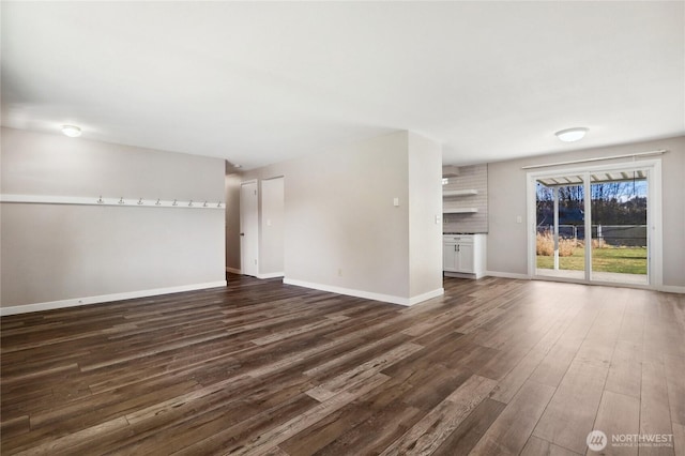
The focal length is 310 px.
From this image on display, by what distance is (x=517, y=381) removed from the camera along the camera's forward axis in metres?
2.18

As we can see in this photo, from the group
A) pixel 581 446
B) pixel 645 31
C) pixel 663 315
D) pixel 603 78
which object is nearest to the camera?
pixel 581 446

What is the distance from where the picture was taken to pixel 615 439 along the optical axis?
1.57m

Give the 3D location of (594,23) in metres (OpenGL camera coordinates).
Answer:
(1.70, 1.39, -2.11)

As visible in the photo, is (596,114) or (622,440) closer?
(622,440)

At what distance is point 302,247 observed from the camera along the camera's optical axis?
584 centimetres

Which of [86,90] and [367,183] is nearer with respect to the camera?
[86,90]

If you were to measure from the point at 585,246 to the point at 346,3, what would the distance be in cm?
621

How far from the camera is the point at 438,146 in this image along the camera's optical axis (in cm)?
509

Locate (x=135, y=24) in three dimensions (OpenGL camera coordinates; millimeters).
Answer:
(-1395, 1374, -2098)

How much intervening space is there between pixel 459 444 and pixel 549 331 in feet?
7.54

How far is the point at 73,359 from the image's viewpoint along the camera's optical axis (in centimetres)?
265

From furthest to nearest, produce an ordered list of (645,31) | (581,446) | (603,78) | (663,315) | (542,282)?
1. (542,282)
2. (663,315)
3. (603,78)
4. (645,31)
5. (581,446)

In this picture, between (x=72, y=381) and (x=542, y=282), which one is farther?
(x=542, y=282)

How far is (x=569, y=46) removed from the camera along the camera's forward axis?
2.37 meters

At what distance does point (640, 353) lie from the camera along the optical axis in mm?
2639

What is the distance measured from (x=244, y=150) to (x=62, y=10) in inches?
138

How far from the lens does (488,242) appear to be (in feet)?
22.7

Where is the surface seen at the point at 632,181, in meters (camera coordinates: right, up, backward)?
(5.07, 0.82, -5.45)

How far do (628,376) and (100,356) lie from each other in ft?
13.8

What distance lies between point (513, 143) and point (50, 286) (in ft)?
24.1

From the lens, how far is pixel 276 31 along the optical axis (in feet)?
7.14

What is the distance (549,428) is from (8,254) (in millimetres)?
6046
